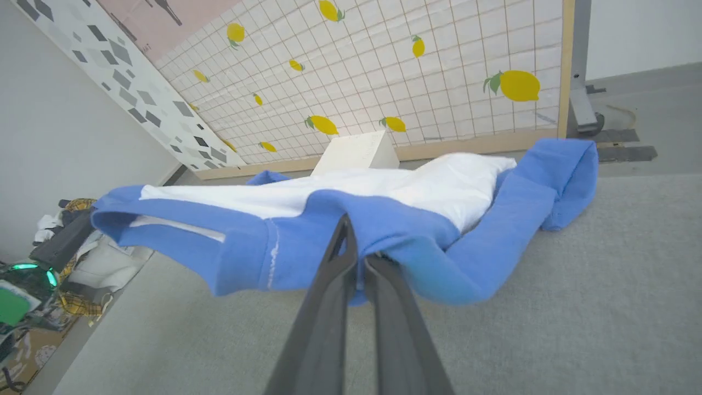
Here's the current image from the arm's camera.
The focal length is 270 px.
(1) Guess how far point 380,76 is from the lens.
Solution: About 73.6 cm
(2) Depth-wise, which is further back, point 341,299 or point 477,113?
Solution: Point 477,113
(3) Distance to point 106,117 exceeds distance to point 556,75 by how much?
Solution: About 101.9 cm
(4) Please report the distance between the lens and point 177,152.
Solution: About 151.0 cm
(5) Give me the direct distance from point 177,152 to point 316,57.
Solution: About 116.9 cm
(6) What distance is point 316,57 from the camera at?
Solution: About 75.8 cm
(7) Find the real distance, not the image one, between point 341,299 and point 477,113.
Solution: About 77.0 cm
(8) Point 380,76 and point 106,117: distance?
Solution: About 180.4 cm
